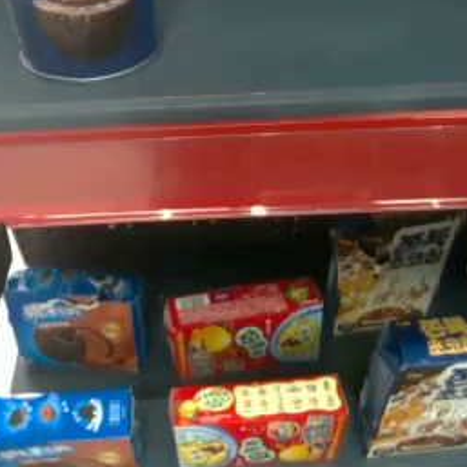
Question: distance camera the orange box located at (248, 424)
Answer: About 51.0 cm

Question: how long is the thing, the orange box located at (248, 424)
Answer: About 15.0 cm

